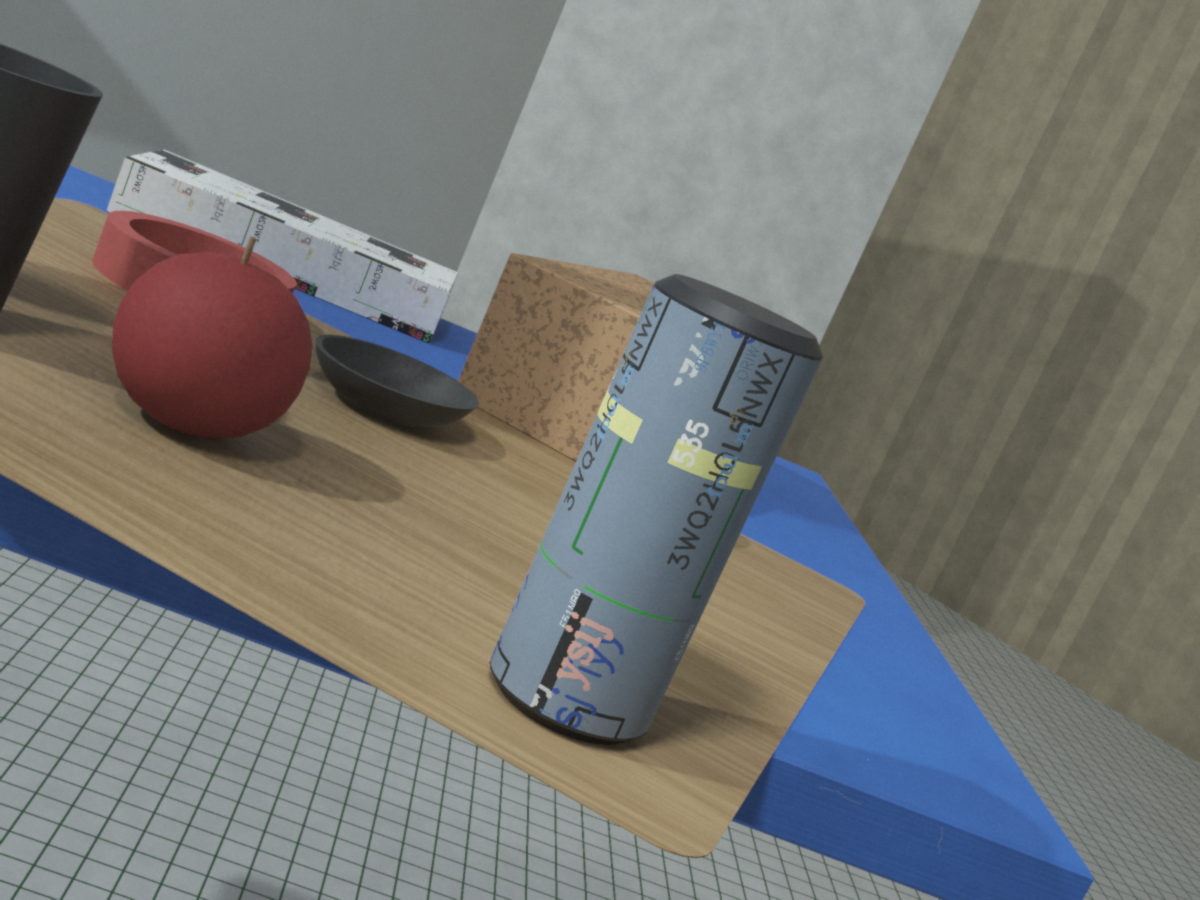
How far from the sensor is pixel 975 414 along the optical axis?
4147 mm

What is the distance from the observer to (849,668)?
60.6 cm

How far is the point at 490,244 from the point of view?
2509mm

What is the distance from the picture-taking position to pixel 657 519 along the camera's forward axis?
406mm

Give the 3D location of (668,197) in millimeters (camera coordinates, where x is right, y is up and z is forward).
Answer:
(118, 434, 2500)

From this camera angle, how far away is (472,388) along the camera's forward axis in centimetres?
76.3

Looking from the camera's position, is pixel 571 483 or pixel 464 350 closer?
pixel 571 483

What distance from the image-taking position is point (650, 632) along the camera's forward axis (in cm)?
41.7

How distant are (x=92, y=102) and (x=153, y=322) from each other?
3.57 inches

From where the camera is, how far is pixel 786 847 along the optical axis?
2.214 m

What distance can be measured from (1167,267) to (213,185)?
3459mm

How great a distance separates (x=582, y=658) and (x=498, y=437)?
31.7 centimetres

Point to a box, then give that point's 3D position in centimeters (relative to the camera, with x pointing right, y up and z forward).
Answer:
(292, 241), at (-17.9, 12.2, 84.8)

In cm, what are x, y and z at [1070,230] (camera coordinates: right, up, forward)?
(130.1, 60.7, 401.8)

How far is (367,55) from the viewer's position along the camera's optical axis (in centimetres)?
368.8

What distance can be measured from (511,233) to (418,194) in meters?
1.577

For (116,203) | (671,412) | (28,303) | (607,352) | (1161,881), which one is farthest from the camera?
(1161,881)

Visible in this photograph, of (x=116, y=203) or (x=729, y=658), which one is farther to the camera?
(x=116, y=203)
